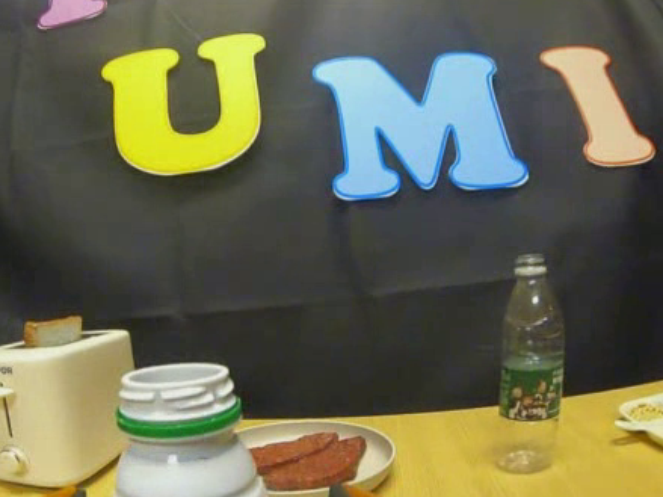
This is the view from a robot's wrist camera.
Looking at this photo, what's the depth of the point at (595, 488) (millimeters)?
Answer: approximately 333 mm
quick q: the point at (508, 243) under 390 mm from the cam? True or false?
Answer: false
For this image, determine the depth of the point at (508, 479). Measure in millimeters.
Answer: approximately 387 mm
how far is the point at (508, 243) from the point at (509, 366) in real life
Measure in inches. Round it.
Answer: approximately 18 in
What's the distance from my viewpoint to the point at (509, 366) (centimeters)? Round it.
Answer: approximately 41 cm
